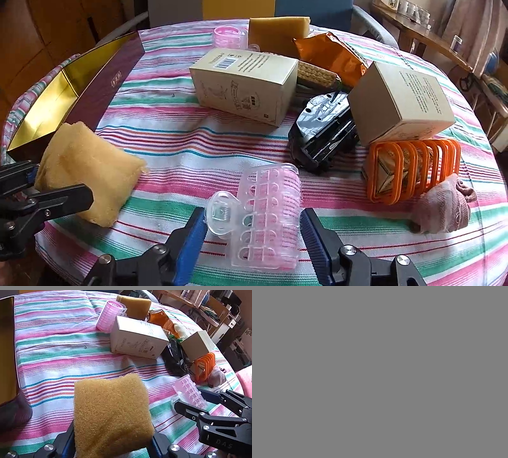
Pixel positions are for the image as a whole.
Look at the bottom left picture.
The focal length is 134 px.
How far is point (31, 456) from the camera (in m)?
0.07
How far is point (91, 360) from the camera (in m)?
0.20
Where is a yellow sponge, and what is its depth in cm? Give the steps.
Position in the image: (111, 419)
Opposite edges: (73, 426), (151, 416)
Size in pixels = √((151 − 73)² + (426 − 416)²) = 79 px
Physical size ≈ 5.6 cm
Depth = focal length × physical size ÷ size in pixels = 134 × 5.6 ÷ 79 = 9.5 cm
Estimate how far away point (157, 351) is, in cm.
23.5
